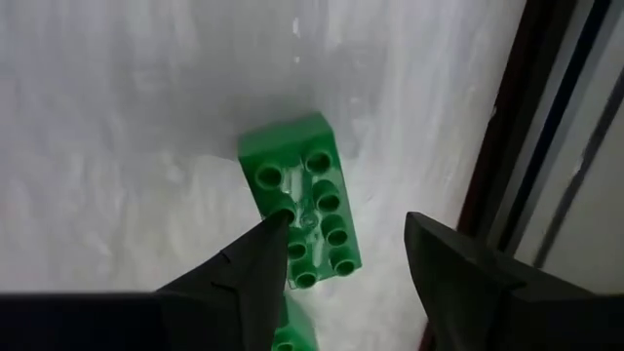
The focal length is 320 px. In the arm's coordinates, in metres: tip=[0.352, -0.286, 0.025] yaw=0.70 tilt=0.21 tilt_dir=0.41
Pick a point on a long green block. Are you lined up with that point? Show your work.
Long green block: pixel (292, 185)
Where the gripper would land: (338, 223)
Offset right in the picture ≈ -0.016 m
Offset up in the picture ≈ 0.015 m
Picture right, in the arm's axes = (cos(yaw), sin(yaw)) = (cos(0.70), sin(0.70)) = (0.765, 0.644)
Picture up, in the arm's axes = (-sin(yaw), cos(yaw)) = (-0.644, 0.765)
Move = offset right · picture right + offset up · picture up = -0.016 · (0.765, 0.644) + 0.015 · (-0.644, 0.765) = (-0.022, 0.001) m
Target = tip + move = (0.352, -0.286) + (-0.022, 0.001) = (0.330, -0.285) m
Length of the move = √((-0.022)² + 0.001²) = 0.022 m
Lined up (within 0.02 m)? 0.022 ≥ 0.02, so no
